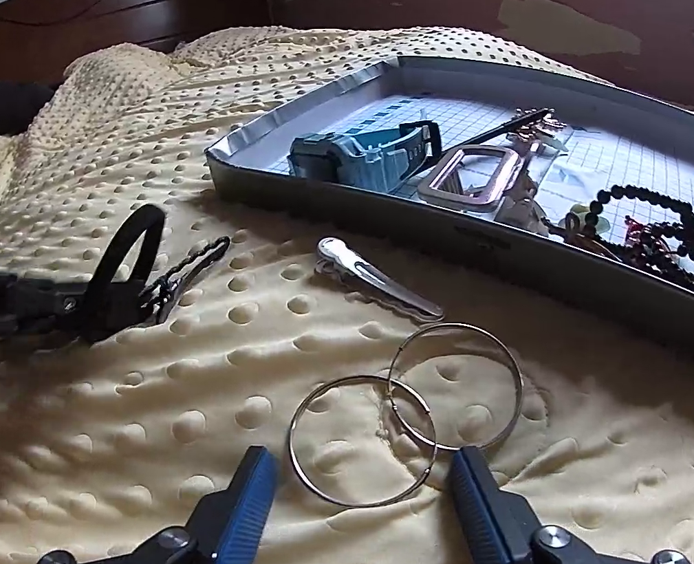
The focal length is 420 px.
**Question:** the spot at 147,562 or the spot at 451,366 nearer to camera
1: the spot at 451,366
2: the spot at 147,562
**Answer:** 2

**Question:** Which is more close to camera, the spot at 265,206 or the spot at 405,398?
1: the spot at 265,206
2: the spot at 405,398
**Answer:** 2

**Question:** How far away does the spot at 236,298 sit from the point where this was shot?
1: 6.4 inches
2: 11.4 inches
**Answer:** 1

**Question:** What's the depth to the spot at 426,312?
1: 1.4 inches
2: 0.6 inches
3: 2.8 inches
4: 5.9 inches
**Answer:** 4

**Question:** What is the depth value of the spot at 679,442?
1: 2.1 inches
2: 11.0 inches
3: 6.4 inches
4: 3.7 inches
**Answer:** 4

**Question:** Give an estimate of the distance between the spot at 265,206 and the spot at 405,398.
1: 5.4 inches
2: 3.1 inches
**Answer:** 1

